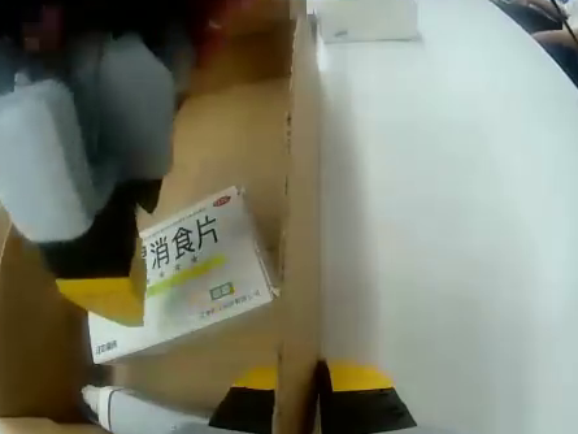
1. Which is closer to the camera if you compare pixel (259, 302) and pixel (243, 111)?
Pixel (259, 302).
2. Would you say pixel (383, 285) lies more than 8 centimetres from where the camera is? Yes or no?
Yes.
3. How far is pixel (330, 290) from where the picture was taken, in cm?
~13.6 centimetres.
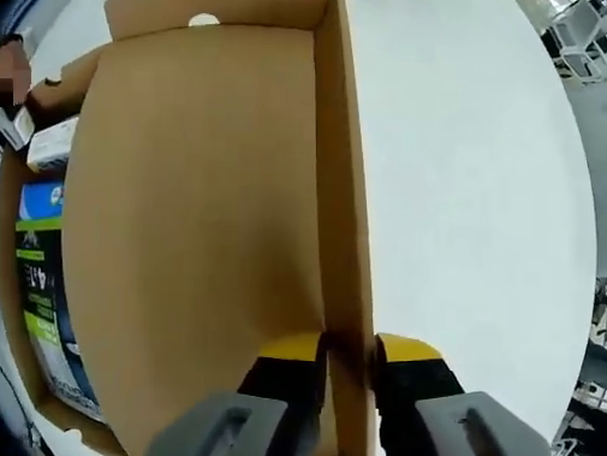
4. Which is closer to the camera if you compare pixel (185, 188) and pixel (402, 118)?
Pixel (185, 188).
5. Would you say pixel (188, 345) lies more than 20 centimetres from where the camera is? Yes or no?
No.
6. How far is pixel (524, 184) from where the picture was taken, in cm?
~15.6 centimetres.
